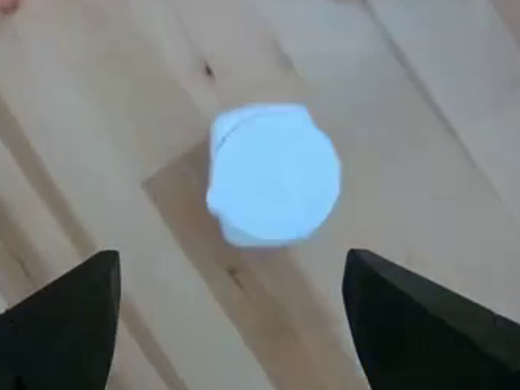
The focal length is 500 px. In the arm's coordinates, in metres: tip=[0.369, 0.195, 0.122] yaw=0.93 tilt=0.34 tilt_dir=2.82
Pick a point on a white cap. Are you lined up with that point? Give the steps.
White cap: pixel (272, 193)
Going straight down, the gripper lands at: (240, 240)
Error right in the picture ~ 0.010 m
Error up in the picture ~ 0.015 m
Picture right, in the arm's axes = (cos(yaw), sin(yaw)) = (cos(0.93), sin(0.93)) = (0.598, 0.802)
Picture up, in the arm's axes = (-sin(yaw), cos(yaw)) = (-0.802, 0.598)
Move = error right * picture right + error up * picture up = 0.010 * (0.598, 0.802) + 0.015 * (-0.802, 0.598) = (-0.006, 0.017) m
Target = tip + move = (0.369, 0.195) + (-0.006, 0.017) = (0.363, 0.212) m
Distance to move = sqrt((-0.006)**2 + 0.017**2) = 0.018 m
Lined up (within 0.02 m)? 0.018 < 0.02, so yes
